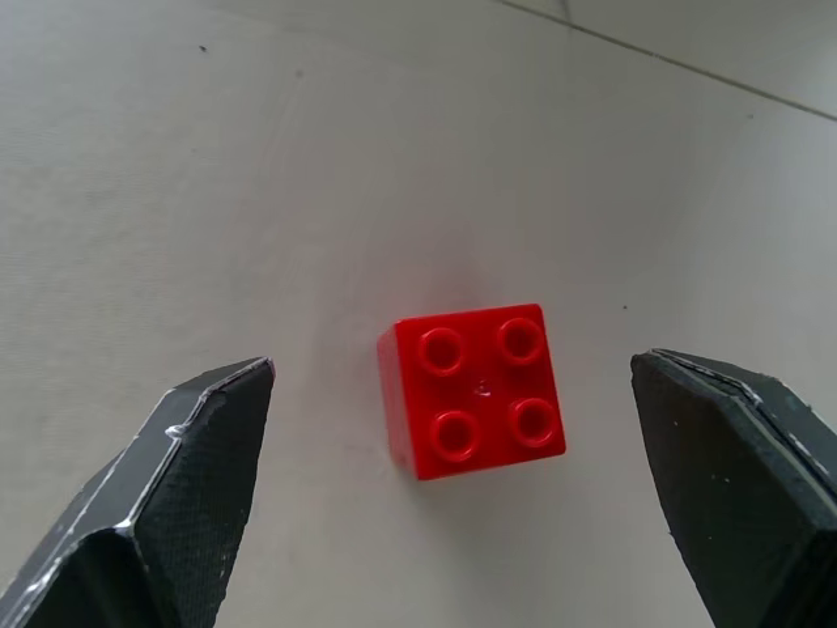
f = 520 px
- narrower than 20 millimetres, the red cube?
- No
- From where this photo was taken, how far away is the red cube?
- 104 millimetres
